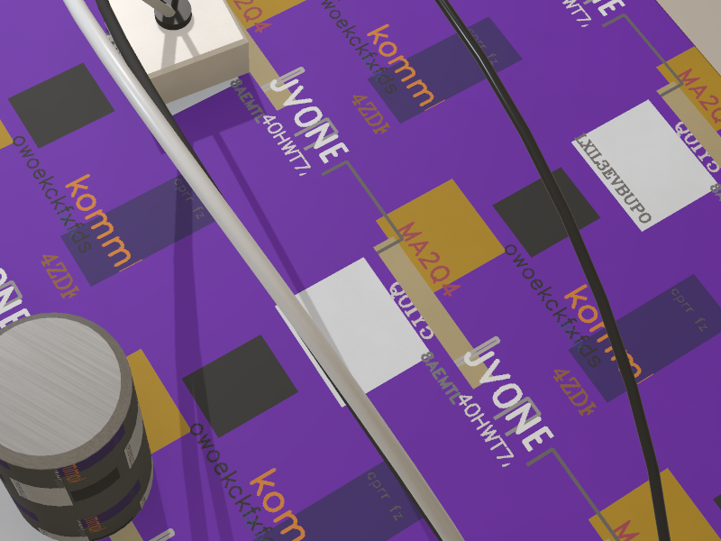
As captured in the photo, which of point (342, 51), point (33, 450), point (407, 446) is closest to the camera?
point (33, 450)

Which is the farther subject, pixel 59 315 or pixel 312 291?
pixel 312 291

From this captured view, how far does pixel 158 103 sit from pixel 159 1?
8.58 inches

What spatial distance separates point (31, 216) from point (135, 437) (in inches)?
7.13

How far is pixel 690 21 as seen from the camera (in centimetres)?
160.9

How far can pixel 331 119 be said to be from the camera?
2.479 ft

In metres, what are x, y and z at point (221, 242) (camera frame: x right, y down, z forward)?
(-0.071, -0.015, 0.720)

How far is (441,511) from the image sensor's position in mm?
453

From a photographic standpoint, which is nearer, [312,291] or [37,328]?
[37,328]

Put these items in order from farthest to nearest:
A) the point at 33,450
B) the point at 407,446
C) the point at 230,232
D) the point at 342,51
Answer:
the point at 342,51
the point at 407,446
the point at 33,450
the point at 230,232

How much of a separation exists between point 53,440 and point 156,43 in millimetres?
262

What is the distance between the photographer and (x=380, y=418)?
437mm

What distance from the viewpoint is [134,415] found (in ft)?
1.882

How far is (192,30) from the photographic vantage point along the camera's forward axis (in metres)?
0.736

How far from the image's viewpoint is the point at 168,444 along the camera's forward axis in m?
0.673

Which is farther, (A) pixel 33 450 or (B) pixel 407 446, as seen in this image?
(B) pixel 407 446

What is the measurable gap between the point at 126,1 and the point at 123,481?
27.3 centimetres

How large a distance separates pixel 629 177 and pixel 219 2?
0.237 metres

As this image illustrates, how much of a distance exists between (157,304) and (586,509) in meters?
0.233

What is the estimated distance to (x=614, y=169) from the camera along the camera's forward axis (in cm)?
75.3

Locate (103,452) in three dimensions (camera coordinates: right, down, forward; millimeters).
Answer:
(-101, 72, 554)

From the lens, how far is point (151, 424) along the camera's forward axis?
26.64 inches

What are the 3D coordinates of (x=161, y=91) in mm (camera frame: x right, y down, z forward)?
(-105, -94, 739)
